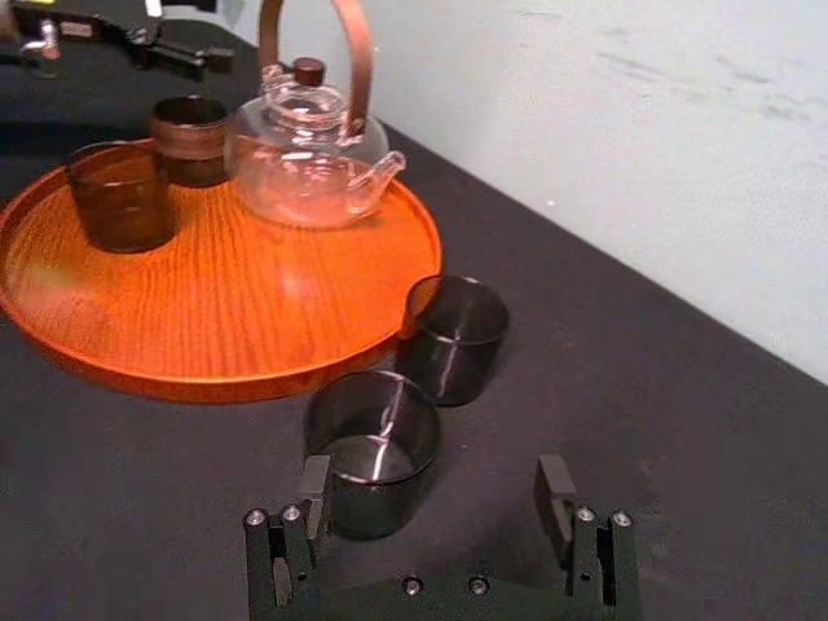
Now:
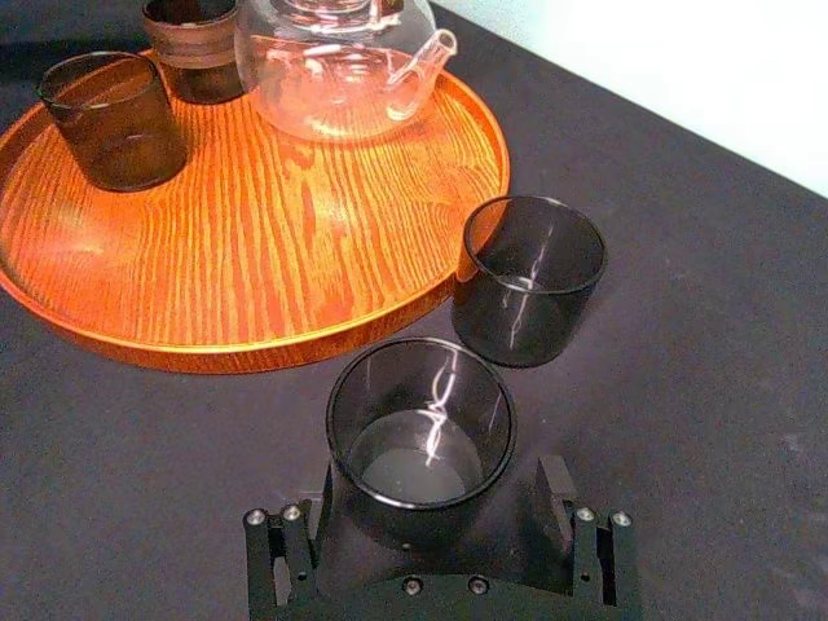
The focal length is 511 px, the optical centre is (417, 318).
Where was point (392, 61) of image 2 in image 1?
[353, 169]
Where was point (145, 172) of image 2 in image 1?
[140, 238]
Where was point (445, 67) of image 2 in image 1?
[394, 177]
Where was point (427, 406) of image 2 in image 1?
[376, 433]
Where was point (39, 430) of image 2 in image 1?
[46, 442]
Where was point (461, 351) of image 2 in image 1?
[407, 383]
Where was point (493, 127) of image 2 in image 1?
[429, 224]
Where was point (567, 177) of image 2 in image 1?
[486, 266]
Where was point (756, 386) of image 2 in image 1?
[620, 425]
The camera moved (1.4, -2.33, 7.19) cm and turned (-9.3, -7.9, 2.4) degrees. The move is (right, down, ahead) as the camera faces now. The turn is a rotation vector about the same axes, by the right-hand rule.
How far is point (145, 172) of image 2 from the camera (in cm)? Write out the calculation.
In image 1: (140, 238)
Lens distortion: small
With the camera's turn undone = (140, 238) rotated by (9.3, 7.9, -2.4) degrees = (213, 168)
Shift in x = 213 - 145 = 68 px
Pixels from centre = 213 - 417 = -204 px
Depth = (focal length · move right - pixels from centre · move ahead) / shift = (511 · 1.4 - (-204) · 7.19) / 68 = (715.4 - (-1466.76)) / 68 = 2182.16 / 68 = 32.1 cm
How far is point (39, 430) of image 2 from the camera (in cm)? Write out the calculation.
In image 1: (46, 442)
Lens distortion: small
With the camera's turn undone = (46, 442) rotated by (9.3, 7.9, -2.4) degrees = (155, 363)
Shift in x = 155 - 39 = 116 px
Pixels from centre = 155 - 417 = -262 px
Depth = (focal length · move right - pixels from centre · move ahead) / shift = (511 · 1.4 - (-262) · 7.19) / 116 = (715.4 - (-1883.78)) / 116 = 2599.18 / 116 = 22.4 cm
